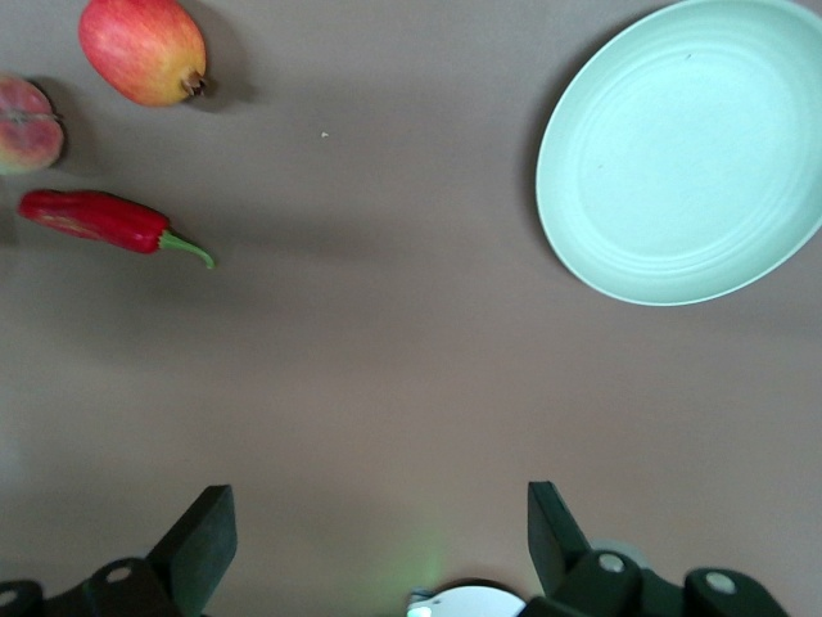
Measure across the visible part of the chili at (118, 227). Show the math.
True span: about 4.2 cm
Edges: (114, 245), (126, 199)
Apparent span = sqrt((126 - 114)^2 + (245 - 199)^2) = 48 px
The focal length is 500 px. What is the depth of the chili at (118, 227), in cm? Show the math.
Depth = focal length * true span / apparent span = 500 * 4.2 / 48 = 43.8 cm
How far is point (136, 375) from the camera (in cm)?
54.0
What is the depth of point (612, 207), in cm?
40.2
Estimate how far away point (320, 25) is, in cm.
37.1
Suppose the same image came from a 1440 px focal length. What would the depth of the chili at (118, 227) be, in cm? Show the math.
Depth = focal length * true span / apparent span = 1440 * 4.2 / 48 = 126.0 cm
